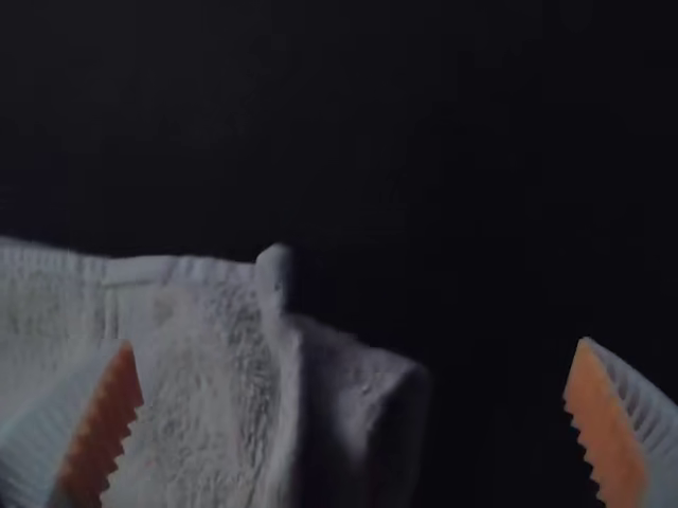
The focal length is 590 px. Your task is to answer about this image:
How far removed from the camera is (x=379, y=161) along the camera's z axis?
0.629 ft

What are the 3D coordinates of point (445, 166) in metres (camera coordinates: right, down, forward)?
(0.032, -0.032, 0.185)

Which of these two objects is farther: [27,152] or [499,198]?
[27,152]

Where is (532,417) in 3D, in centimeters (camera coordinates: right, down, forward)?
(5.6, 4.5, 16.2)

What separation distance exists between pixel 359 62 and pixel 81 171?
12.9cm

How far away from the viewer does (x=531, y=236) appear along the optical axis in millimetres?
173

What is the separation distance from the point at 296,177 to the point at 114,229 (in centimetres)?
8.0

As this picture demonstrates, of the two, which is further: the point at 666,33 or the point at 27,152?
the point at 27,152

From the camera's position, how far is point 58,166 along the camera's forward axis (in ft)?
0.773

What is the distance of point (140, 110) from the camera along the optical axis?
227 mm

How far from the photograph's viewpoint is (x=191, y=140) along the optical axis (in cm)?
21.6

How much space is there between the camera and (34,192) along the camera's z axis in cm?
23.8

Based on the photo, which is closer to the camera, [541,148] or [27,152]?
[541,148]

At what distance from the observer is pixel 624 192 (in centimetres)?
16.7

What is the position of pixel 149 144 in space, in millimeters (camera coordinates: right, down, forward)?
(-80, -50, 222)

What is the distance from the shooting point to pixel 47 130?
24.5 centimetres

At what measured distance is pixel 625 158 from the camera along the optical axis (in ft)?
0.554

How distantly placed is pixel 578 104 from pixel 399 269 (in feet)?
0.275

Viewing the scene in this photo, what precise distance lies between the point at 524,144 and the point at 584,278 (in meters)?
0.048

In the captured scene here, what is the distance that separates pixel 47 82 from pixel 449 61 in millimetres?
206
